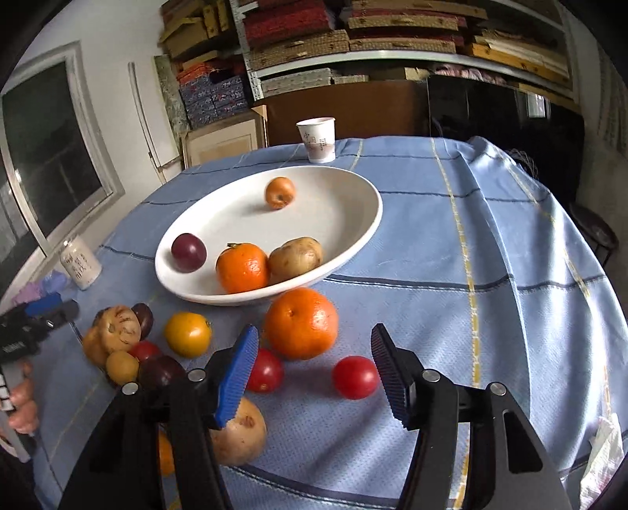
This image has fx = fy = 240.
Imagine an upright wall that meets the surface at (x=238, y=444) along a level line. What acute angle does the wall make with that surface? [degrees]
roughly 48°
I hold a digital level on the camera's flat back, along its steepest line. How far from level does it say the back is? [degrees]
roughly 50°
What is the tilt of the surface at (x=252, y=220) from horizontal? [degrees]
roughly 2°
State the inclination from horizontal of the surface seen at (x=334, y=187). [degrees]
roughly 36°
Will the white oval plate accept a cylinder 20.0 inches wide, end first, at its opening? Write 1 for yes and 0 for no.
0
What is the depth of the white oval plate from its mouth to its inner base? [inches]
roughly 1.4 inches
